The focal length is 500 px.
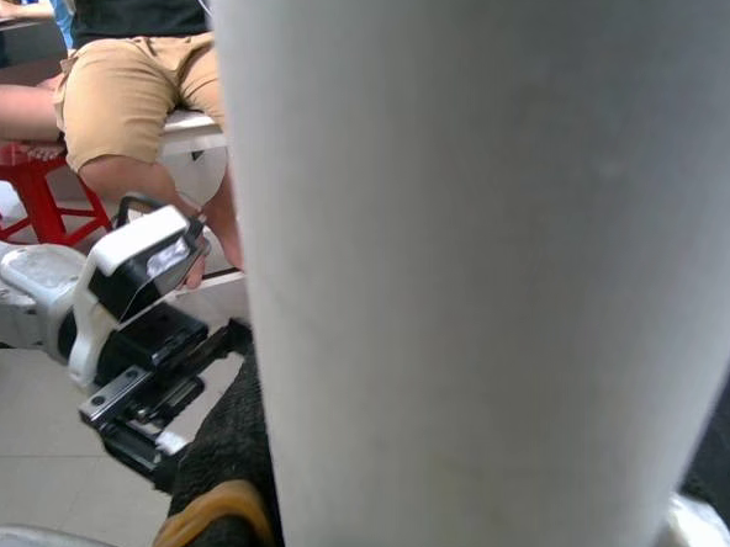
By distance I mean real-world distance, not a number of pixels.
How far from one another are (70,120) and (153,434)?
0.973 m

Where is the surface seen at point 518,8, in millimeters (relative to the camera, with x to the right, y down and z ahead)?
(12, -21, 40)

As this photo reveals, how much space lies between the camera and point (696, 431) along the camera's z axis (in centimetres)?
6.2

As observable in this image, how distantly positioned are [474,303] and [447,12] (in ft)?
0.083

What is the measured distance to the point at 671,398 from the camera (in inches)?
2.11

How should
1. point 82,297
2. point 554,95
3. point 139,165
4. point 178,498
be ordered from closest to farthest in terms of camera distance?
1. point 554,95
2. point 178,498
3. point 82,297
4. point 139,165

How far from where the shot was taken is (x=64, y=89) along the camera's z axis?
104.1cm

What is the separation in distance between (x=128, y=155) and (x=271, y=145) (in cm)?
111.1

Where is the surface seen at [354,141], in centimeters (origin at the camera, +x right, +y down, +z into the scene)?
(-0.1, -1.2, 4.7)

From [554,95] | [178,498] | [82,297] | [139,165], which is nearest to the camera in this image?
[554,95]

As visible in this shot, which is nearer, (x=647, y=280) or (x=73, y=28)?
(x=647, y=280)

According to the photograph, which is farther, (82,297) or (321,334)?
(82,297)

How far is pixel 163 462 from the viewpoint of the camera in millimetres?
246

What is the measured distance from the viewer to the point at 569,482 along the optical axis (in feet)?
0.181

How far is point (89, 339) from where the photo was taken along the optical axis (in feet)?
0.757

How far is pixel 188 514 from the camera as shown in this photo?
0.204 feet

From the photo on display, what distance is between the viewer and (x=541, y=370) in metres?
0.049

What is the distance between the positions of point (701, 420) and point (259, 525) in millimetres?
56

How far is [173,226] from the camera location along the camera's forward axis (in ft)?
0.714

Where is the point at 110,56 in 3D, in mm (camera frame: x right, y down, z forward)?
(-551, -471, 1080)

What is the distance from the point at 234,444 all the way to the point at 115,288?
0.544 feet

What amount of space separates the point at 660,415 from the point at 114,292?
0.208 meters

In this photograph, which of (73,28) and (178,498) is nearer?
(178,498)
